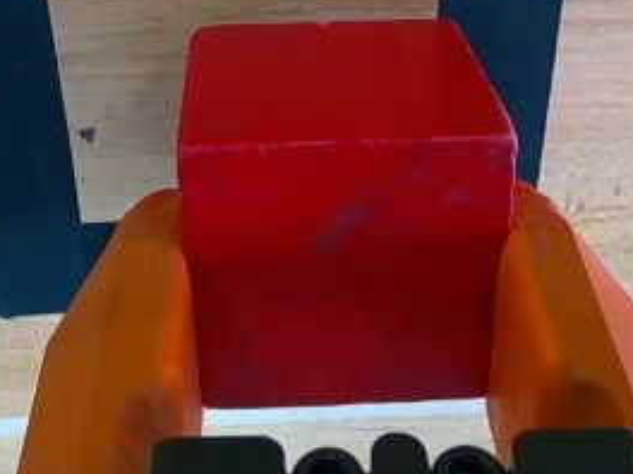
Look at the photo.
How broad is the small matte red cube seen at [344, 147], in cm? Roughly is fine.

Probably around 4 centimetres.

